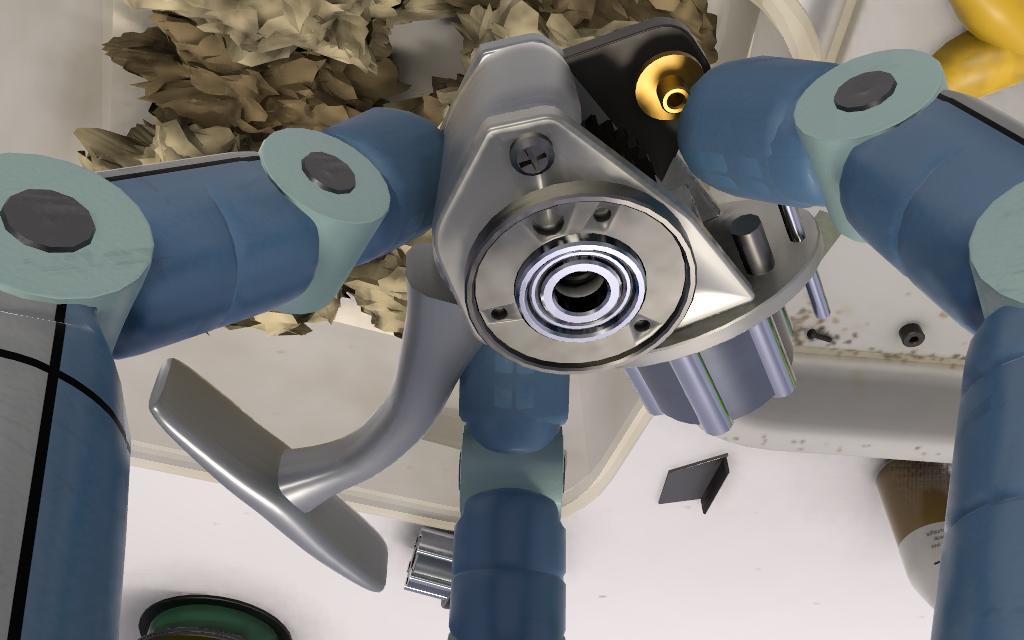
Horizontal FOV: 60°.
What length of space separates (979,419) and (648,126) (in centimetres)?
7.3

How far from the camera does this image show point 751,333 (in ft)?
0.430

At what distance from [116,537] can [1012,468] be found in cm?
6.4

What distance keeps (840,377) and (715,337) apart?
22.1 cm

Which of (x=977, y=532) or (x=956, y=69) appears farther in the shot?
(x=956, y=69)

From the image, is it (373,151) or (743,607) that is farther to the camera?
(743,607)

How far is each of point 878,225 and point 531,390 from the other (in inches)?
2.43

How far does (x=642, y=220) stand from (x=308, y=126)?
15.3 centimetres

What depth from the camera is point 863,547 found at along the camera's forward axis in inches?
16.09

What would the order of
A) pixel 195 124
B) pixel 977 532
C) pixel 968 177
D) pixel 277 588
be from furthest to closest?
pixel 277 588
pixel 195 124
pixel 968 177
pixel 977 532

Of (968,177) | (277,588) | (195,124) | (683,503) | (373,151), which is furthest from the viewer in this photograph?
(277,588)

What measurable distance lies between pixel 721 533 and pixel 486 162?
0.333 meters

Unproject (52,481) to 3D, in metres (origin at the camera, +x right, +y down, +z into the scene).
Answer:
(-0.032, 0.011, 0.061)

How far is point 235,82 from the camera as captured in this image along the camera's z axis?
231 millimetres

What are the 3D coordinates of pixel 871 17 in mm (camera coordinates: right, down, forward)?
(97, -82, 240)

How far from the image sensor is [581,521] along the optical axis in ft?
1.309

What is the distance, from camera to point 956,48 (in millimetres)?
241

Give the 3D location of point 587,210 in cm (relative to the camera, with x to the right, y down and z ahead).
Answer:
(0.9, -1.4, 11.0)

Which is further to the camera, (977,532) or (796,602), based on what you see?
(796,602)

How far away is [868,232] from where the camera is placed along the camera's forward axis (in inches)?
3.73

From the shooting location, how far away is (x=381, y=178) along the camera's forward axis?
0.108 m

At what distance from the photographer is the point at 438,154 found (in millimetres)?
119

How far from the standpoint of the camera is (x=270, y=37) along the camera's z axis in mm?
199
